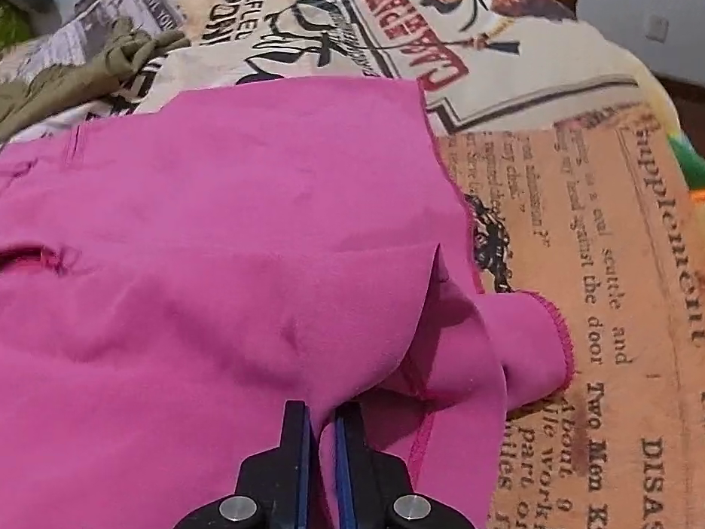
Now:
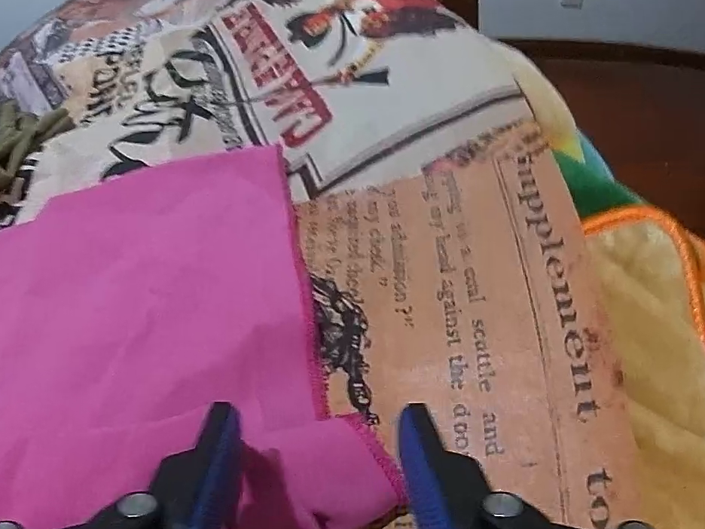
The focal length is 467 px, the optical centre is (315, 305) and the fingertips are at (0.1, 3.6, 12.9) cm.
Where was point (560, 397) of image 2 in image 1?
[678, 323]
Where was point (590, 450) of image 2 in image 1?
[704, 371]
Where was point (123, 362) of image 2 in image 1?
[265, 228]
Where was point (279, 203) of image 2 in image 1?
[422, 127]
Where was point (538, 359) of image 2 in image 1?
[658, 289]
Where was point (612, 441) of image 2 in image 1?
out of view
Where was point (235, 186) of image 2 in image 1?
[379, 106]
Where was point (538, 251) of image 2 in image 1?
[655, 205]
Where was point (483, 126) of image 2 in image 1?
[606, 101]
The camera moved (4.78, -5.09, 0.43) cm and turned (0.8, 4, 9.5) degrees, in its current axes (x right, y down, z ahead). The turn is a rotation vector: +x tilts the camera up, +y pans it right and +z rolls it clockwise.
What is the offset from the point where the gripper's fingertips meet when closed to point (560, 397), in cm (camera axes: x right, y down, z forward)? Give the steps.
Same point in image 1: (678, 323)
Lens distortion: too large to triangulate
Depth: about 16.3 cm
Right of the camera: about 9.7 cm
Down from the camera: about 3.6 cm
From the fingertips = (right, down, depth) - fingertips = (9.7, 3.6, 16.3) - (0.1, 3.6, 12.9) = (9.6, 0.0, 3.4) cm
Is that point where the fingertips would close? no
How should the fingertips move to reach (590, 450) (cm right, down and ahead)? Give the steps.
Same point in image 1: (704, 371)
Lens distortion: too large to triangulate
Depth: about 14.8 cm
Right of the camera: about 10.4 cm
Down from the camera: about 5.5 cm
From the fingertips = (right, down, depth) - fingertips = (10.4, 5.5, 14.8) - (0.1, 3.6, 12.9) = (10.3, 1.9, 1.9) cm
Is that point where the fingertips would close? no
